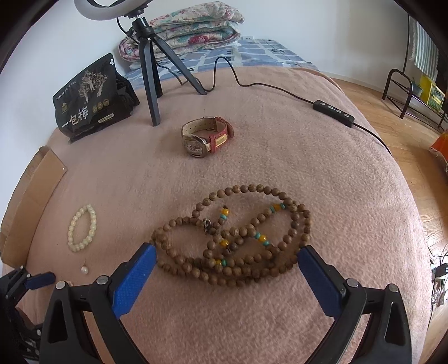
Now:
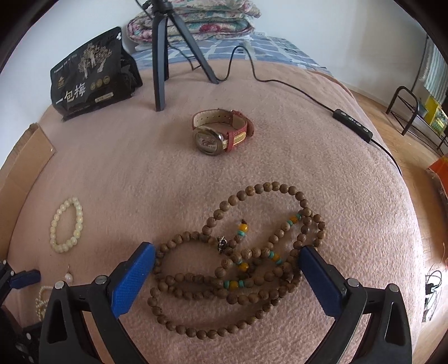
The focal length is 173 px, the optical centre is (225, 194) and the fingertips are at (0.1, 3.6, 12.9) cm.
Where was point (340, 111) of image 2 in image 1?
[320, 101]
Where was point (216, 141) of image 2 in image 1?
[201, 145]
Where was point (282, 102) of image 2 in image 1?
[262, 103]
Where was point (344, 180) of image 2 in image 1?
[320, 163]
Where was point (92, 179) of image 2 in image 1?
[102, 188]
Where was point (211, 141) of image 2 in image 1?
[197, 146]
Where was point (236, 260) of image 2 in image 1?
[219, 239]
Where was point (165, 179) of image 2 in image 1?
[162, 180]
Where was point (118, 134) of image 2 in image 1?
[122, 149]
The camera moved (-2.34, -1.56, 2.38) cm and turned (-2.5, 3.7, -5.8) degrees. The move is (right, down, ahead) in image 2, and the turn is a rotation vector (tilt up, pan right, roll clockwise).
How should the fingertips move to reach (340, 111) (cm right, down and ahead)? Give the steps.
Match in image 1: (320, 101)
Lens distortion: too large to triangulate
Depth ≈ 19.6 cm
Right of the camera ≈ 17.6 cm
Down from the camera ≈ -12.7 cm
Offset = (right, down, depth) − fingertips = (17.6, -12.7, 19.6) − (0.1, 3.6, 12.9) = (17.5, -16.3, 6.7) cm
Would the fingertips close on that exact spot? no
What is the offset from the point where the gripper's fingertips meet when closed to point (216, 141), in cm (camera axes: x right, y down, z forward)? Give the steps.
Match in image 1: (201, 145)
Lens distortion: too large to triangulate
Depth ≈ 14.7 cm
Right of the camera = (x − centre x) × depth ÷ focal length = (216 − 225) × 14.7 ÷ 173 = -0.8 cm
Down from the camera = (y − centre y) × depth ÷ focal length = (141 − 194) × 14.7 ÷ 173 = -4.5 cm
Offset = (right, down, depth) − fingertips = (-0.8, -4.5, 14.7) − (0.1, 3.6, 12.9) = (-0.9, -8.1, 1.8) cm
Would the fingertips close on that exact spot? no
